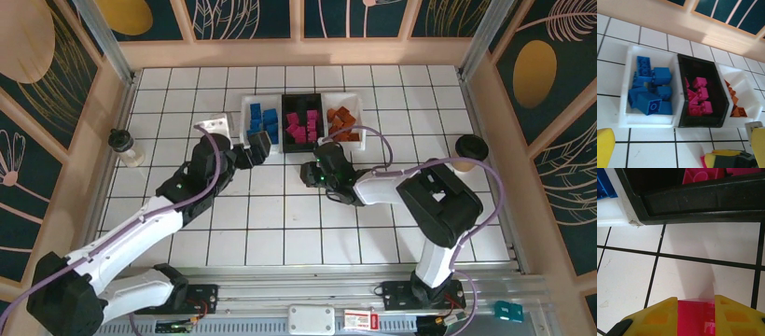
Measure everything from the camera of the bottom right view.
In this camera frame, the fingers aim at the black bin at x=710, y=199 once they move up.
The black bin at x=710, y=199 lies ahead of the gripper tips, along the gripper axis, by 31 mm.
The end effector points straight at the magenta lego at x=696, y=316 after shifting 1 mm to the right and 10 mm down.
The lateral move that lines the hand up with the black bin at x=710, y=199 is 10 mm to the right.
